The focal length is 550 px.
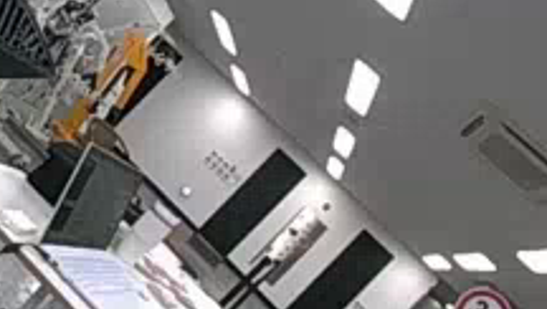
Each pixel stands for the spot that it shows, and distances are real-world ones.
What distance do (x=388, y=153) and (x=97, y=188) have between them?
5.625 m

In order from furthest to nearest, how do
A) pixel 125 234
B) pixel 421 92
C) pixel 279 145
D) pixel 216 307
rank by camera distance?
pixel 279 145
pixel 421 92
pixel 216 307
pixel 125 234

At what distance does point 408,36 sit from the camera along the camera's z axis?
13.403ft

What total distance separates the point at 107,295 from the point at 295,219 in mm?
8362

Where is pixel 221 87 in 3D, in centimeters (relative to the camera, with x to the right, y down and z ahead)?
(-87.0, -108.7, 911.8)

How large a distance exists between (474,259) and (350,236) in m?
2.808

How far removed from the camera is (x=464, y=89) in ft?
13.236

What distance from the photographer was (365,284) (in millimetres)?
9677

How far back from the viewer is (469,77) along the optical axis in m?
3.871

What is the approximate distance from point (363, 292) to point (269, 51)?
486.8 centimetres

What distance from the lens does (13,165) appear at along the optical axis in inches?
163.72

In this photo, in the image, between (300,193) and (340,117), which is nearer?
(340,117)

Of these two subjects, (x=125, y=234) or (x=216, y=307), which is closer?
(x=125, y=234)

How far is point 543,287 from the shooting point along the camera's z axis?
6033mm

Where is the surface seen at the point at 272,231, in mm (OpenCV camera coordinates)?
(-37, 1326, 9314)

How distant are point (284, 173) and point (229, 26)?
2.923m

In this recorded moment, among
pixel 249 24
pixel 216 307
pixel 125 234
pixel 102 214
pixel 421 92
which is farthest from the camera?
pixel 249 24

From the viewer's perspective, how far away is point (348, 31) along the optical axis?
480.0cm

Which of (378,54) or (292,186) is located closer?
(378,54)

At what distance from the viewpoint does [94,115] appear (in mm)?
6568

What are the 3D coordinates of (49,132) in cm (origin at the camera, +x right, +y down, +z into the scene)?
(-254.7, -24.1, 613.3)

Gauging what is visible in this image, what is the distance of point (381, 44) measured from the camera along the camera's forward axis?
4.518m

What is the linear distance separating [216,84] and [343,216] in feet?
10.315
